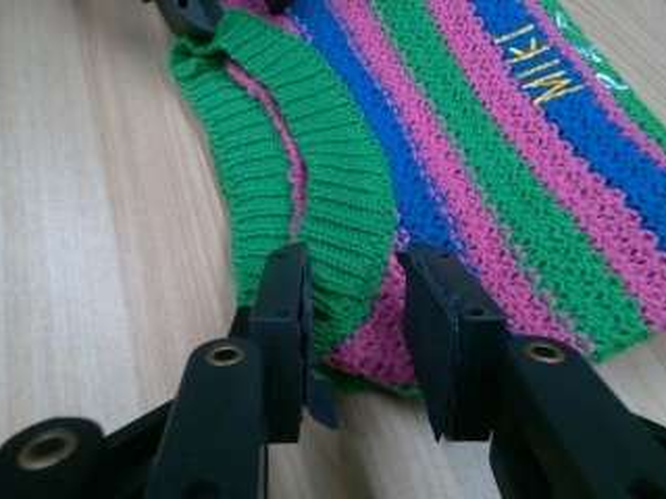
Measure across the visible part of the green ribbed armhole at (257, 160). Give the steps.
Physical size ≈ 1.9 cm
Endpoints: (218, 172), (284, 153)
Size in the image = √((284 - 218)² + (172 - 153)²) = 69 px
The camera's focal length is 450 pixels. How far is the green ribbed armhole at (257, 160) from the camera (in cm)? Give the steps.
Distance = focal length × physical size / size in the image = 450 × 1.9 / 69 = 12.4 cm
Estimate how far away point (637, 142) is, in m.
0.117
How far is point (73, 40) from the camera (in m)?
0.158
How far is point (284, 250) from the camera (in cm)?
9.3
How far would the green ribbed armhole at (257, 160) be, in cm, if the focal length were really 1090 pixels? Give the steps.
Distance = focal length × physical size / size in the image = 1090 × 1.9 / 69 = 30.0 cm
